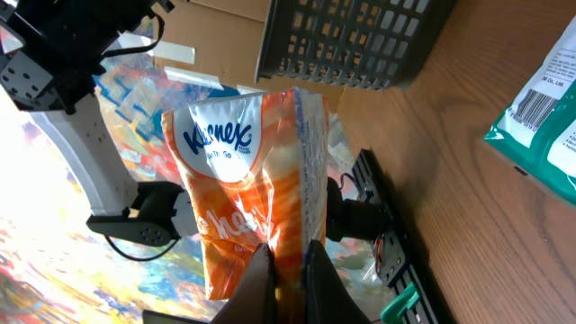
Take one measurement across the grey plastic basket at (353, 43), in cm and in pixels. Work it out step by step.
True size ≈ 28.3 cm
Opposite edges: (262, 44), (432, 44)
Size in pixels = 432 - 262 = 170 px
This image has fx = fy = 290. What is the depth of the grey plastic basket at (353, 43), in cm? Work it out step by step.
Distance from the camera = focal length × true size / size in pixels = 290 × 28.3 / 170 = 48.3 cm
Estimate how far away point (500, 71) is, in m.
0.337
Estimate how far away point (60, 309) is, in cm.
154.5
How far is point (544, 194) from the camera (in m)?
0.261
